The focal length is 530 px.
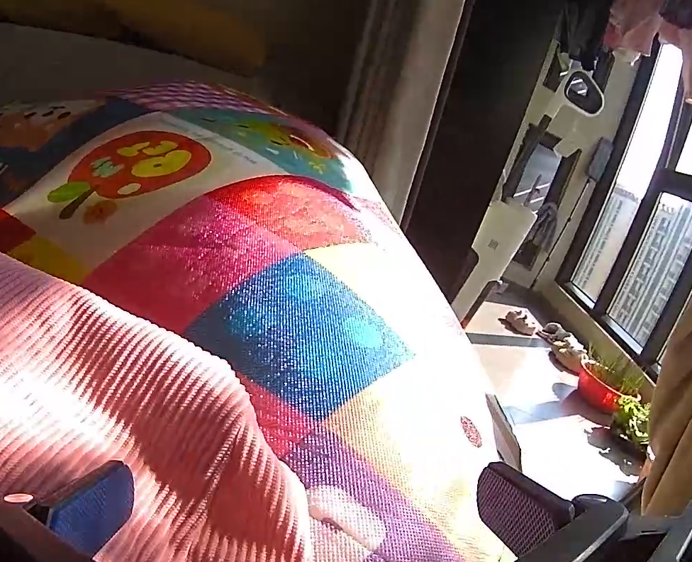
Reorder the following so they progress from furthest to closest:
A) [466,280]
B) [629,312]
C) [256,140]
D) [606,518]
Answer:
[629,312], [466,280], [256,140], [606,518]

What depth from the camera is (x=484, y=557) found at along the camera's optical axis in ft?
0.647

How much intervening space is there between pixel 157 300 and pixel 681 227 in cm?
286.2

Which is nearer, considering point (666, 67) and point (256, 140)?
point (256, 140)

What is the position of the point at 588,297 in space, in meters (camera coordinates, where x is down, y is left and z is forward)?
(0.072, -1.588, 3.214)

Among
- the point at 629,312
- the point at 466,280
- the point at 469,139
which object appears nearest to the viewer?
the point at 469,139

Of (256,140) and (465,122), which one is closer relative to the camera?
(256,140)

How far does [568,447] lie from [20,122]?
183.5 centimetres

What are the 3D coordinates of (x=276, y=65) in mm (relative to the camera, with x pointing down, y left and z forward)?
(-491, 149, 1122)

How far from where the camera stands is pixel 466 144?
3.410ft

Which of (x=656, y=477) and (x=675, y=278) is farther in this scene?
(x=675, y=278)

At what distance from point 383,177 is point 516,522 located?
35.08 inches

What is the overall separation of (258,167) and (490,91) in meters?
0.750

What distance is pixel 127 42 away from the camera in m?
1.098

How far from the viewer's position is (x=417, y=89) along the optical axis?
0.919 metres

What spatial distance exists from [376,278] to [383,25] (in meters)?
0.761

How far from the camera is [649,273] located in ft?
8.604

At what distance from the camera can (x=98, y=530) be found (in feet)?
0.316

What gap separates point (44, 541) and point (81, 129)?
526 millimetres

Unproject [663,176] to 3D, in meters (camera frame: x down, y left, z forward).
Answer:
(-0.659, -1.858, 2.660)

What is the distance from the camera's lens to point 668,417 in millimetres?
647

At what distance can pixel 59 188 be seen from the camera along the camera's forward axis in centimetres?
40.5

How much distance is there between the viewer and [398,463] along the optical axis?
215 millimetres
